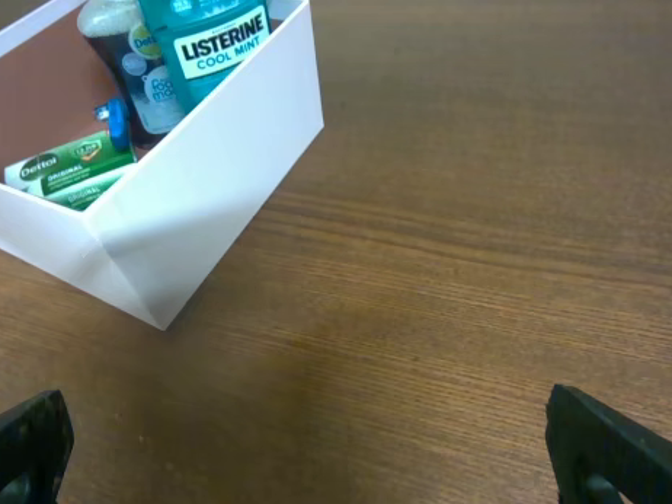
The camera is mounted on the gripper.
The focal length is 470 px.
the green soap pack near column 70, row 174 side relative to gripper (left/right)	left
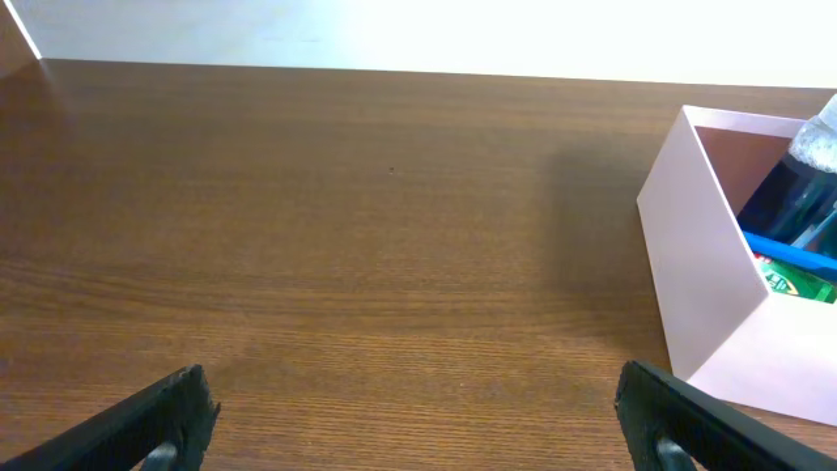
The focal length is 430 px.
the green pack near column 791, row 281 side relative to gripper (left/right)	right
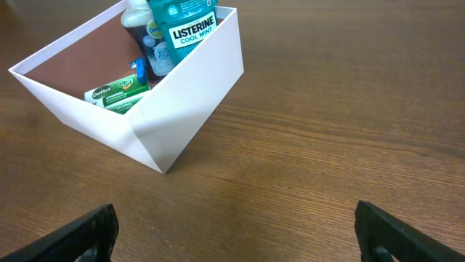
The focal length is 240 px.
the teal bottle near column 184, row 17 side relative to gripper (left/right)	left
